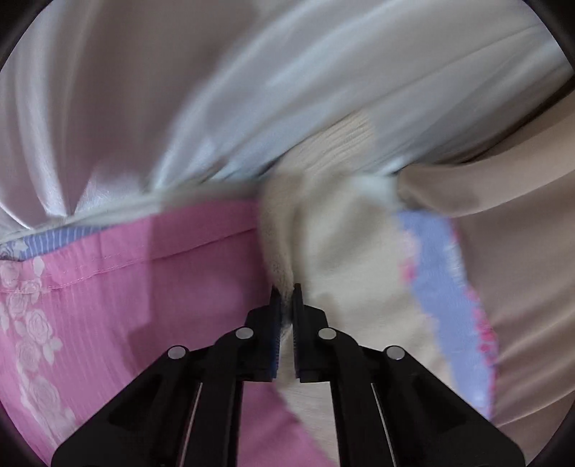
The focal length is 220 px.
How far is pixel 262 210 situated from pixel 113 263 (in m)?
0.088

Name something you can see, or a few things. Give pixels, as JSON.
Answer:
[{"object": "pale satin curtain", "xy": [144, 90]}]

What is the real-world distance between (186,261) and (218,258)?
0.018 meters

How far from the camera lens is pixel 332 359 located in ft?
0.222

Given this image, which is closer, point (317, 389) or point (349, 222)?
point (317, 389)

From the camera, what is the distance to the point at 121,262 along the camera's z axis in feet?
0.293

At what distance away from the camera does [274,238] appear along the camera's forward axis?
11.7 cm

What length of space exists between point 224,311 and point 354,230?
10.2 centimetres

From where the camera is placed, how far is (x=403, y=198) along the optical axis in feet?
0.685

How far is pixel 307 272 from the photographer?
12.9 centimetres

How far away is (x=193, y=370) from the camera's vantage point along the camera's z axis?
0.063m

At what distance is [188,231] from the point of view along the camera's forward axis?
0.364ft

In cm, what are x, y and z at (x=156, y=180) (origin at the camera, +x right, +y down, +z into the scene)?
(-6.9, -2.9, 10.0)

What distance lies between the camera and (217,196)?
0.411 feet

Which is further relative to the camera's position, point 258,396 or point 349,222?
point 349,222

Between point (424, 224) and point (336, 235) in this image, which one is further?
point (424, 224)

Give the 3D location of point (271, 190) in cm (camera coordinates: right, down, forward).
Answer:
(-0.9, -2.6, 12.4)

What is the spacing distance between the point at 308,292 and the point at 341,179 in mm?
84
